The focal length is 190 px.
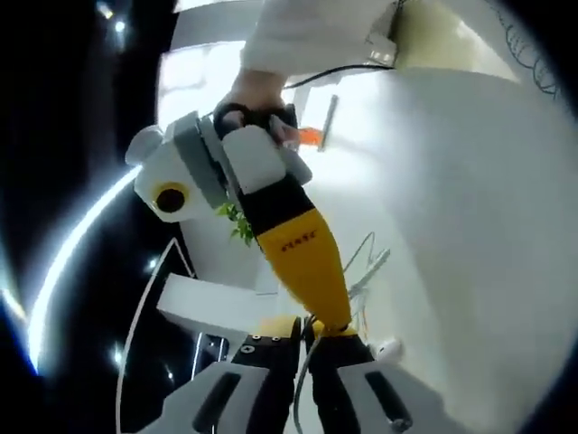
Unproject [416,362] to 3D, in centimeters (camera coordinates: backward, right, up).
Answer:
(-8.4, 7.8, -8.9)

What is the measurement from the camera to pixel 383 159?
179 millimetres

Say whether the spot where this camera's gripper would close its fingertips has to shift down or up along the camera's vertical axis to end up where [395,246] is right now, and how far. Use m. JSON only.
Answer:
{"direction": "up", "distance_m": 0.035}

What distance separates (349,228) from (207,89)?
7.771 feet

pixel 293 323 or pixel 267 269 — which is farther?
pixel 267 269

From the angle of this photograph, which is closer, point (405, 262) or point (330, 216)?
point (405, 262)

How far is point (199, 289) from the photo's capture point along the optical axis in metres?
2.451

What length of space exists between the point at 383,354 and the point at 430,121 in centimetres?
19.2

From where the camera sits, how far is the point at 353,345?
0.245 ft

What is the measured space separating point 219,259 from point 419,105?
348.8 cm

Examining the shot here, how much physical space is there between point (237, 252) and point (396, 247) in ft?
10.406

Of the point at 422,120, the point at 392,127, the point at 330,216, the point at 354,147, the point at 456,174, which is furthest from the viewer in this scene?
the point at 330,216

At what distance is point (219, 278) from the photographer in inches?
137.75

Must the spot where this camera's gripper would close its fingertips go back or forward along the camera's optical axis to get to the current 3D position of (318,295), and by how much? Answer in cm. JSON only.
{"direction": "back", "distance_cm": 3.9}

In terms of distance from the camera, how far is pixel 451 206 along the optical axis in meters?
0.088

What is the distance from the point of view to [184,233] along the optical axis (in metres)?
2.841

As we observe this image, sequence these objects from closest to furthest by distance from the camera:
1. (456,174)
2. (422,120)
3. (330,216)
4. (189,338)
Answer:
(456,174) < (422,120) < (330,216) < (189,338)

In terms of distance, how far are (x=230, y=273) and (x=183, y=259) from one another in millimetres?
952

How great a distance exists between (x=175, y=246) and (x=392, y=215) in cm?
343.0

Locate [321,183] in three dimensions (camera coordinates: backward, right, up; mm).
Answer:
(-460, 58, 112)

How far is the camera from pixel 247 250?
3.052 metres

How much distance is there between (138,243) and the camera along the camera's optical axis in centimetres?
184.8

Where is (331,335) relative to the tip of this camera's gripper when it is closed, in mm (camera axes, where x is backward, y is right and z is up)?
(38, 20, -5)

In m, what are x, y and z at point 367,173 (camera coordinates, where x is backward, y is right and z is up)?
(-0.216, 0.084, 0.068)

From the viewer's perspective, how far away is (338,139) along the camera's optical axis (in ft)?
1.184

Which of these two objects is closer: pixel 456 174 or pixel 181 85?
pixel 456 174

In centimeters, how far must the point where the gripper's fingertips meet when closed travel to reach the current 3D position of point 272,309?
268.3
